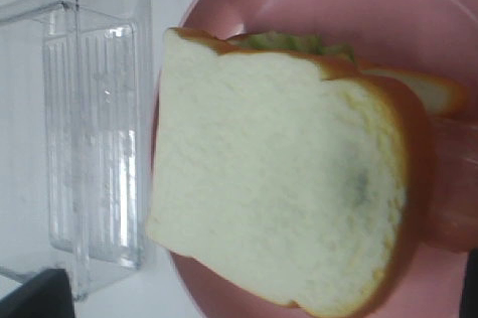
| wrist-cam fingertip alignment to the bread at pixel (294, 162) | 0.6 inches to the right, then 0.2 inches up |
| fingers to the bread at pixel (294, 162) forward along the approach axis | 3.0 inches |
